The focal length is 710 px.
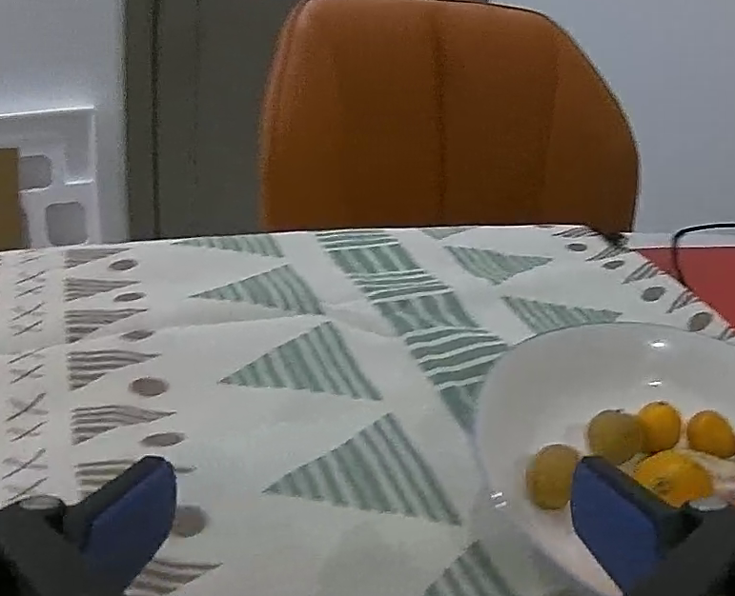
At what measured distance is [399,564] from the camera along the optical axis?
25.9 cm

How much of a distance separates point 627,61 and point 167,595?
4.215 ft

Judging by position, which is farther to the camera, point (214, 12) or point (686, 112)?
point (214, 12)

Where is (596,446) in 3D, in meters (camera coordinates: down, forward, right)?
(0.068, 0.307, 0.104)

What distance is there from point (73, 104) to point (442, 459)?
1.50 metres

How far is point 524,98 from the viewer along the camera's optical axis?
822 millimetres

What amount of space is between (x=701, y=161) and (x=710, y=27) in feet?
0.76

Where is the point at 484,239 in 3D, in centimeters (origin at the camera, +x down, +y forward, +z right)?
(-4.5, 54.1, 9.0)

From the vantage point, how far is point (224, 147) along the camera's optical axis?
1.68 meters

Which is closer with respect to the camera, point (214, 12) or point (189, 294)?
point (189, 294)

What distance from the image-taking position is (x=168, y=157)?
5.397ft

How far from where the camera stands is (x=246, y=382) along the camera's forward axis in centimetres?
35.2

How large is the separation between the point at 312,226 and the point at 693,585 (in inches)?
24.80

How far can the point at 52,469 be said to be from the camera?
274 mm

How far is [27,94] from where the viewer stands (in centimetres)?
146.6

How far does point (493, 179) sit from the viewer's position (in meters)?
0.84

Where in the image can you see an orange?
[670,477]

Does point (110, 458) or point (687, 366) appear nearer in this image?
point (110, 458)
